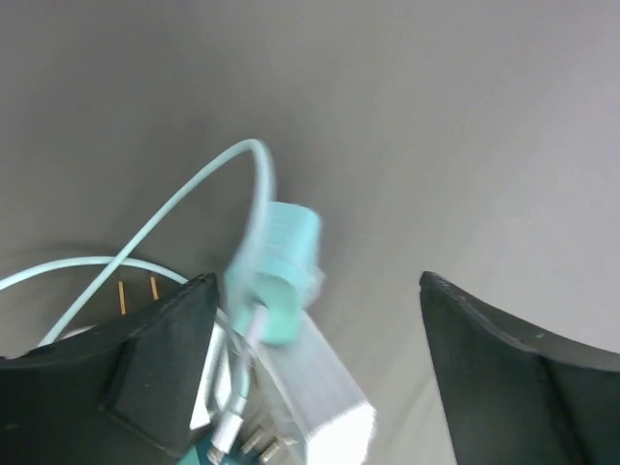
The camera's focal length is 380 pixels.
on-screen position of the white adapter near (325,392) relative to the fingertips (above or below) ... Below
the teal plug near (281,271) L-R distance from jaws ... Left: 1.2 cm
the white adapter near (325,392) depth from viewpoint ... 13.9 cm
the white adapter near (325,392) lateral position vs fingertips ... Right: 0.3 cm
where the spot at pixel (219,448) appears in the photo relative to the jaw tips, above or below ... Below
